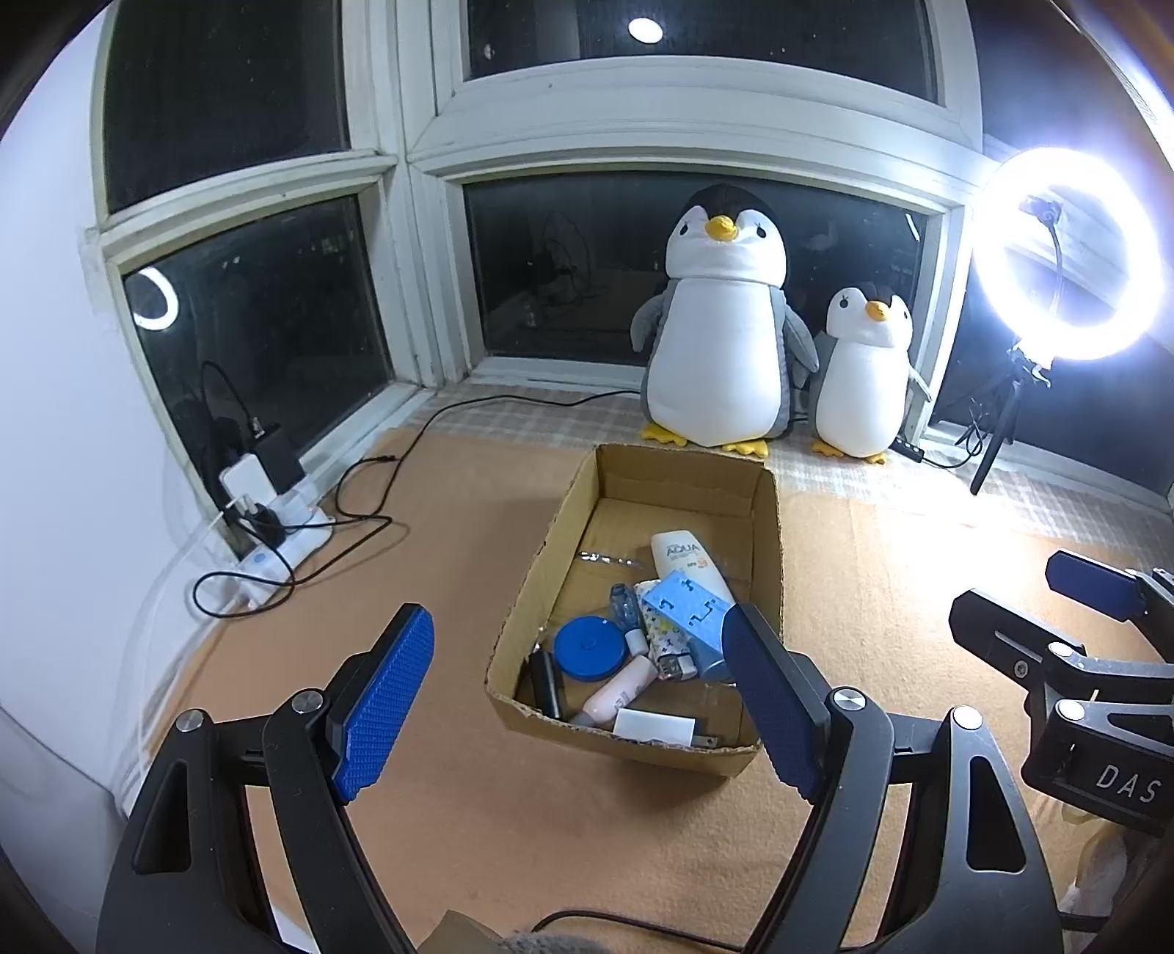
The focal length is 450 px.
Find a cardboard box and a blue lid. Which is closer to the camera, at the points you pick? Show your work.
Cardboard box: pixel (625, 494), depth ≈ 43.9 cm
Blue lid: pixel (588, 647), depth ≈ 30.0 cm
Comparison: 30.0 < 43.9
Closer to the camera: blue lid
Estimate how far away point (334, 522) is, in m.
0.416
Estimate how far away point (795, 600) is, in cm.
33.9
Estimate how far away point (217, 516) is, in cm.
33.0
